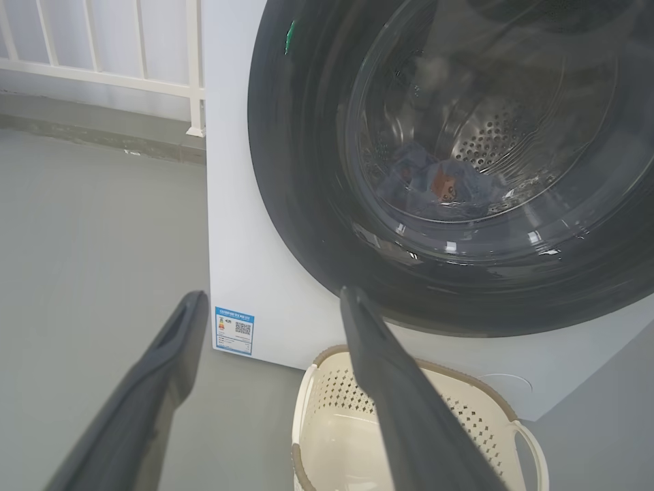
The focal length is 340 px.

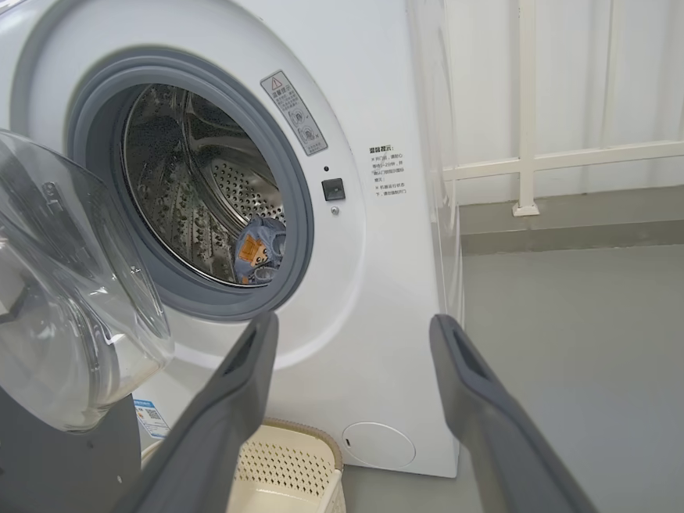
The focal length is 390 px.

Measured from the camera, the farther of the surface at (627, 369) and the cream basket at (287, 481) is the surface at (627, 369).
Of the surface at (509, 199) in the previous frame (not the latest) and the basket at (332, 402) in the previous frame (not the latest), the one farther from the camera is the basket at (332, 402) in the previous frame (not the latest).
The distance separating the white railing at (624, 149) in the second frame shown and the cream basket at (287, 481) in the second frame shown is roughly 1174 mm.
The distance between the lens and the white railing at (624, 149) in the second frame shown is 1053 mm.
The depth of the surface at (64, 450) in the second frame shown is 281 mm.
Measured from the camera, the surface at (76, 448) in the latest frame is 296 mm away.
